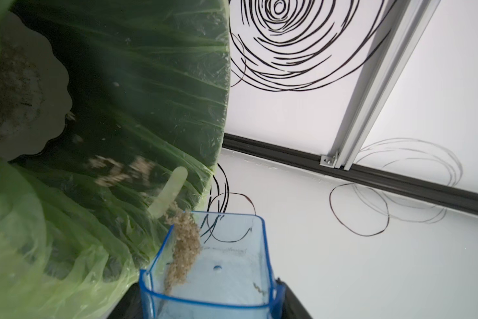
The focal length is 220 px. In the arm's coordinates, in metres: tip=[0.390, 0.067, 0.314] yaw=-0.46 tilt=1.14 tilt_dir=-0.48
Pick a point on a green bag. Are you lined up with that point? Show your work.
Green bag: at (27, 244)
Going straight down, the gripper lands at: (90, 236)
Offset right in the picture ≈ -0.031 m
Offset up in the picture ≈ 0.031 m, ignoring height (the point only appears below the landing spot because of the viewpoint)
Picture right, in the arm's axes = (cos(yaw), sin(yaw)) = (cos(-0.46), sin(-0.46)) = (0.896, -0.444)
Picture up, in the arm's axes = (-sin(yaw), cos(yaw)) = (0.444, 0.896)
Move = offset right × picture right + offset up × picture up = -0.031 × (0.896, -0.444) + 0.031 × (0.444, 0.896) = (-0.014, 0.042) m
Target = tip + move = (0.390, 0.067) + (-0.014, 0.042) = (0.376, 0.109) m
Distance to move = √((-0.014)² + 0.042²) = 0.044 m
Lined up (within 0.02 m)? 0.044 ≥ 0.02, so no
